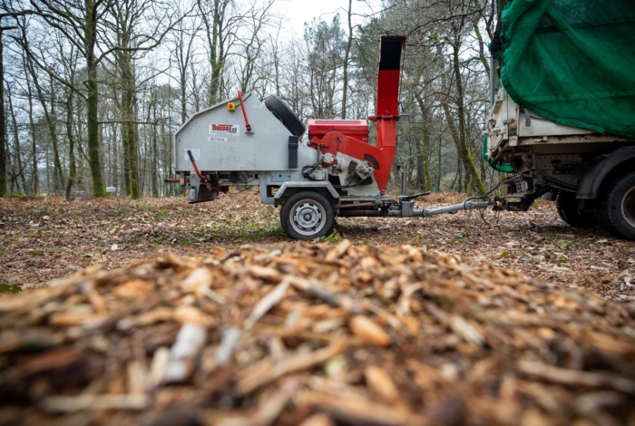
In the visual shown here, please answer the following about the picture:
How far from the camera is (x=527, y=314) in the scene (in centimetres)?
170

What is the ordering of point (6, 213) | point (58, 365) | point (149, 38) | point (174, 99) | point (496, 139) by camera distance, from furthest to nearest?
1. point (174, 99)
2. point (149, 38)
3. point (6, 213)
4. point (496, 139)
5. point (58, 365)

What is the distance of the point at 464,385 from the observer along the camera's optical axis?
1186 millimetres

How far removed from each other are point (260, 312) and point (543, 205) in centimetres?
1244

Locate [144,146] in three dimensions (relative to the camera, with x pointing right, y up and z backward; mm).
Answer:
(-15641, 6035, -32531)

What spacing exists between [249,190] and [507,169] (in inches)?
458

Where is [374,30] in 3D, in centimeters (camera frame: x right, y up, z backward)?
(205, 662, -1302)

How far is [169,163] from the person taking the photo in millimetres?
32531

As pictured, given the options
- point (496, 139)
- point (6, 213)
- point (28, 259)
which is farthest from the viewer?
point (6, 213)

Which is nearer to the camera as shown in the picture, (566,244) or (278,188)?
(566,244)

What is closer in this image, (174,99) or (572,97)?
(572,97)

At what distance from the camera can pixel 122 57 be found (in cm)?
1508

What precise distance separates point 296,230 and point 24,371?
540 centimetres

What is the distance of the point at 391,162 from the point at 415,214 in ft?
3.77

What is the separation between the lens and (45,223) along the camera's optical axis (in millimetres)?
7875

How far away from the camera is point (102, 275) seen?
181 centimetres

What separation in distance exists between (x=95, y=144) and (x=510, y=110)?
14602 mm

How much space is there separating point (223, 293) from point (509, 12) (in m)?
6.54

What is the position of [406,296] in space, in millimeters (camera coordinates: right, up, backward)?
(430, -404, -1729)

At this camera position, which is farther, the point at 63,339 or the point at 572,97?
the point at 572,97

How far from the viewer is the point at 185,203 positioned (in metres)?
12.7

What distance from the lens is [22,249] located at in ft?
18.5

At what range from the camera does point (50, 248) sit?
574 cm
